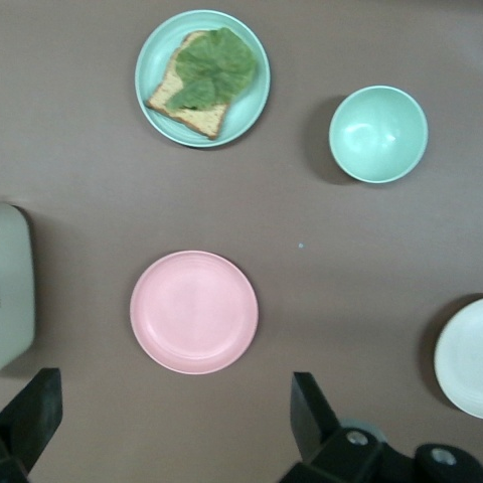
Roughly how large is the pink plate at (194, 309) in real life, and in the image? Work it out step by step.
Real size ≈ 20.1 cm
Edges: (131, 312), (257, 312)
Size in pixels = 257 − 131 = 126 px
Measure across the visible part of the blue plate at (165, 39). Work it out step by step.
Real size ≈ 20.0 cm
Edges: (135, 78), (269, 78)
Size in pixels = 269 − 135 = 134 px
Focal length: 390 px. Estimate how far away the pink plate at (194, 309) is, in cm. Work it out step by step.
Depth = focal length × real size ÷ size in pixels = 390 × 20.1 ÷ 126 = 62.2 cm
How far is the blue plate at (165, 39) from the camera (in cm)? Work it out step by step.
Depth = focal length × real size ÷ size in pixels = 390 × 20.0 ÷ 134 = 58.2 cm
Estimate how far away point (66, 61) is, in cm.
60.2
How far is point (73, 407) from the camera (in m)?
0.656
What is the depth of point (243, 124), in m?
0.588
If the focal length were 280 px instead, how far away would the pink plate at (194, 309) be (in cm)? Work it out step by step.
Depth = focal length × real size ÷ size in pixels = 280 × 20.1 ÷ 126 = 44.7 cm
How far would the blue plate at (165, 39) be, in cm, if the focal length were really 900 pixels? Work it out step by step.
Depth = focal length × real size ÷ size in pixels = 900 × 20.0 ÷ 134 = 134.3 cm
